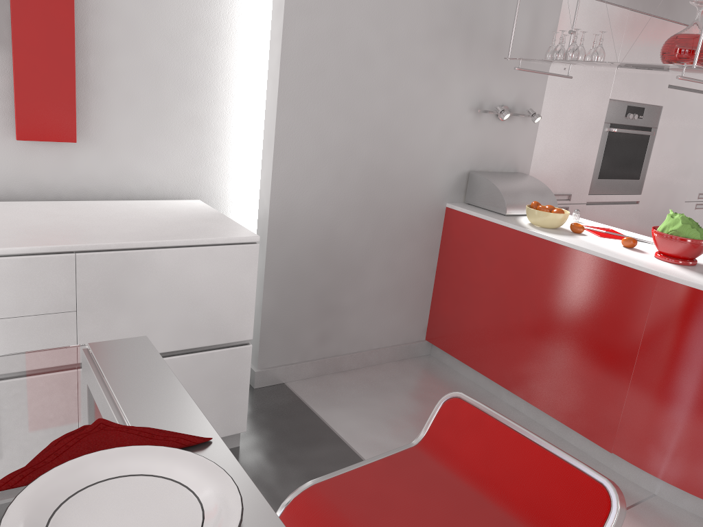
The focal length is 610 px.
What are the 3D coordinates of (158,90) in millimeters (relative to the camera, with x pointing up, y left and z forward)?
(702, 783, 2465)

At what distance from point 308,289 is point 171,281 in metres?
0.98

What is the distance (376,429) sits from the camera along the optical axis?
265 centimetres

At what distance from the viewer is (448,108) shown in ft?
10.0

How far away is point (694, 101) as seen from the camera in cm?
424

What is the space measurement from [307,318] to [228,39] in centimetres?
131

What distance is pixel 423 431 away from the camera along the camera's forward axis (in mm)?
1248

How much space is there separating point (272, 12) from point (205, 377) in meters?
1.50

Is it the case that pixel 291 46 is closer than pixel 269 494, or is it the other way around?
pixel 269 494

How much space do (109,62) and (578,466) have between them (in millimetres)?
2161

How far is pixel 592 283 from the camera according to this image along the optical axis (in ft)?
8.31

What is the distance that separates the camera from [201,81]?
2.55 m

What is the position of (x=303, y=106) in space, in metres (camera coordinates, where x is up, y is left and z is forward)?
(0.68, 0.20, 2.61)

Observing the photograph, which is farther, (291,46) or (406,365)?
(406,365)

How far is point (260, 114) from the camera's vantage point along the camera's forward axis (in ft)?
8.97

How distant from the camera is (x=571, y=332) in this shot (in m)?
2.64

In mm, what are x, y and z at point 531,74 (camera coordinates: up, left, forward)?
(1025, -977, 3299)

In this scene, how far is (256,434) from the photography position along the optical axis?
2518 millimetres

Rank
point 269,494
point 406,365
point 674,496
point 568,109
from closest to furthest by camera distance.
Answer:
point 269,494, point 674,496, point 406,365, point 568,109

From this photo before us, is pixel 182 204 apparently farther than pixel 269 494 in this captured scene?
Yes

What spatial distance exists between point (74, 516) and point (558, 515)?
2.53ft

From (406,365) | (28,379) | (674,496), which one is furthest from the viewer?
(406,365)

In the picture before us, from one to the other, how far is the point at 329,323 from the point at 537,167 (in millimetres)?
1552
